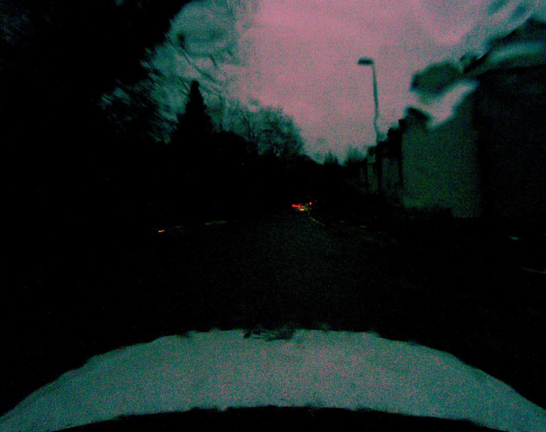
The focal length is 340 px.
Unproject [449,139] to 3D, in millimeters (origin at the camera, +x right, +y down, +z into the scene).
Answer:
(9454, -4068, 18234)

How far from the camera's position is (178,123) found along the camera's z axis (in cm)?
1328

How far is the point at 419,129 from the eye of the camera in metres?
18.4

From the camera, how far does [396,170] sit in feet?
66.0

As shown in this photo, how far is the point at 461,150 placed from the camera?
18173mm

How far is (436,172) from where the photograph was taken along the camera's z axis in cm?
1831

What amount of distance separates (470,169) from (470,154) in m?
0.81

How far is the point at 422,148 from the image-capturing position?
18.4 metres

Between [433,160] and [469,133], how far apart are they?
2.27m

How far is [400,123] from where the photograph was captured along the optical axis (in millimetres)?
17962

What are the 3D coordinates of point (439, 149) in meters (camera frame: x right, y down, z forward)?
(8.89, -3.50, 18.28)

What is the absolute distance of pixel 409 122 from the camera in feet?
60.5

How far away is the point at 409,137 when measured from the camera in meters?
17.9

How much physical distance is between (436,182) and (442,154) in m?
1.48

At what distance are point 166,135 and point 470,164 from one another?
15.5 metres

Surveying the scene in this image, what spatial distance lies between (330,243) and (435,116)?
10846 millimetres

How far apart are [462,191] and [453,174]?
1.02 m

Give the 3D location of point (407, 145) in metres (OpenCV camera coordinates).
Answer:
(7.28, -3.77, 18.49)
